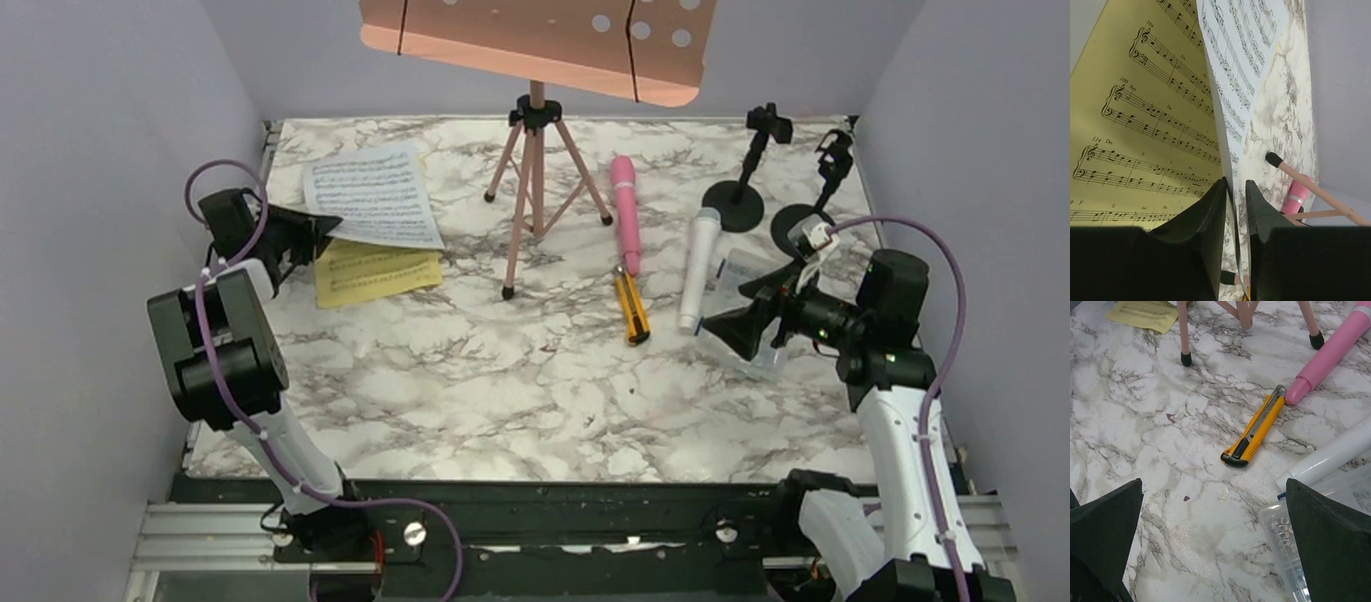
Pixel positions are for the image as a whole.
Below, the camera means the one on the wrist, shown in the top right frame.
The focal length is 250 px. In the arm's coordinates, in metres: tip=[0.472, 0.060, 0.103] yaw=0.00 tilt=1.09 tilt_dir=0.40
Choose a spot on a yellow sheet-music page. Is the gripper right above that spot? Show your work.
Yellow sheet-music page: at (1138, 112)
Where the gripper would land: (1141, 151)
Offset right in the picture: about 0.005 m
Offset up in the picture: about 0.029 m
Picture right, in the arm's axes = (cos(yaw), sin(yaw)) = (cos(0.00), sin(0.00)) = (1.000, 0.000)
Picture up, in the arm's axes = (-sin(yaw), cos(yaw)) = (0.000, 1.000)
Move = offset right * picture right + offset up * picture up = 0.005 * (1.000, 0.000) + 0.029 * (0.000, 1.000) = (0.005, 0.029) m
Goal = tip + move = (0.472, 0.060) + (0.005, 0.029) = (0.477, 0.089) m
Distance to move = sqrt(0.005^2 + 0.029^2) = 0.029 m
Lined up (within 0.02 m)? 0.029 >= 0.02, so no
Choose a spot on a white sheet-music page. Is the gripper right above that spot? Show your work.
White sheet-music page: at (1245, 56)
Where the gripper would land: (1141, 151)
Offset right in the picture: about 0.150 m
Offset up in the picture: about 0.049 m
Picture right, in the arm's axes = (cos(yaw), sin(yaw)) = (cos(0.00), sin(0.00)) = (1.000, 0.000)
Picture up, in the arm's axes = (-sin(yaw), cos(yaw)) = (0.000, 1.000)
Move = offset right * picture right + offset up * picture up = 0.150 * (1.000, 0.000) + 0.049 * (0.000, 1.000) = (0.150, 0.049) m
Goal = tip + move = (0.472, 0.060) + (0.150, 0.049) = (0.622, 0.109) m
Distance to move = sqrt(0.150^2 + 0.049^2) = 0.158 m
Lined up (within 0.02 m)? 0.158 >= 0.02, so no
